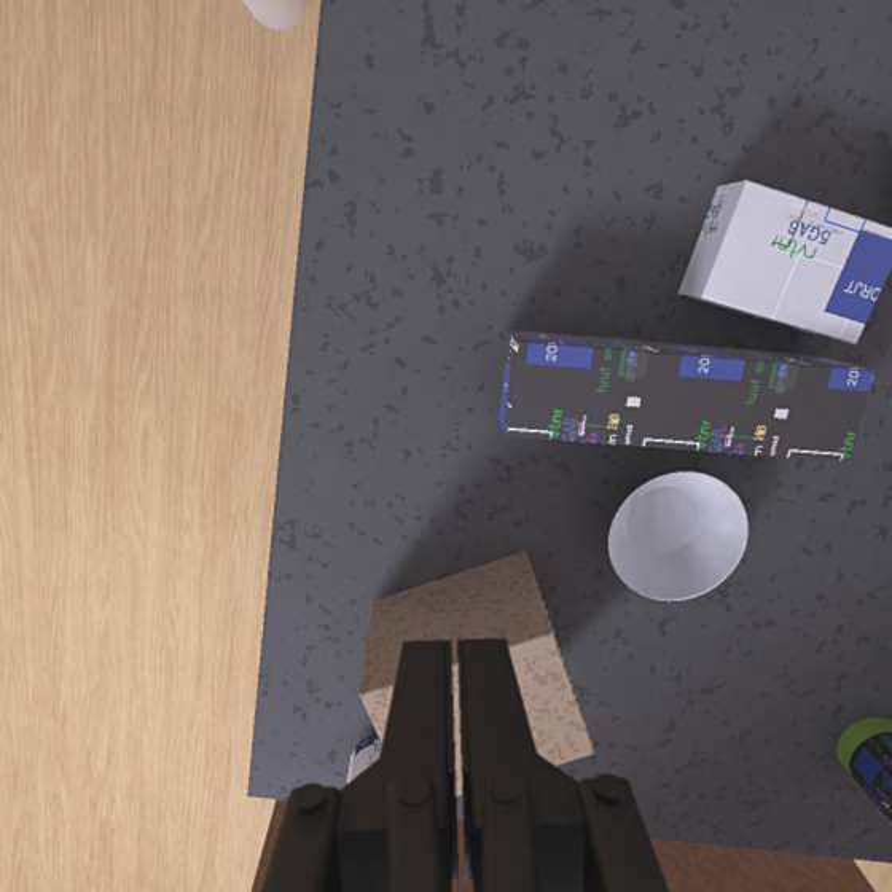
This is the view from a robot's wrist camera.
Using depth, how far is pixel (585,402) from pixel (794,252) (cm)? 13.6
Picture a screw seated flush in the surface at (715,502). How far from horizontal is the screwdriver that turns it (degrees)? 34
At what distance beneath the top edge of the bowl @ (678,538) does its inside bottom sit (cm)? 2.7
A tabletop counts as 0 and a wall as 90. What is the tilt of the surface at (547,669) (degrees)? 0
